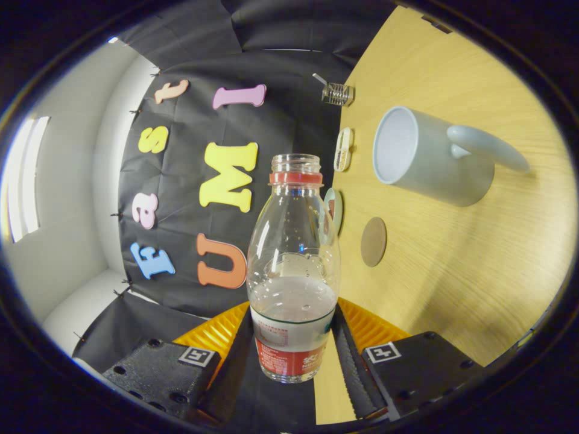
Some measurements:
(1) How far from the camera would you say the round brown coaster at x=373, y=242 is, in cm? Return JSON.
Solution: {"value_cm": 36.5}
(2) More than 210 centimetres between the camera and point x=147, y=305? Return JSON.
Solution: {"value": false}
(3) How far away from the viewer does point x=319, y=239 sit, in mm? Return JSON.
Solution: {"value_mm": 100}
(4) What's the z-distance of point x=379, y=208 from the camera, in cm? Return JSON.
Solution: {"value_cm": 37.6}
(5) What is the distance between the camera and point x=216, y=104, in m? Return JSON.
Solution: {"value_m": 0.829}
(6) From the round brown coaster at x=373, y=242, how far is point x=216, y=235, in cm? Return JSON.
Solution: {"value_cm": 78.7}
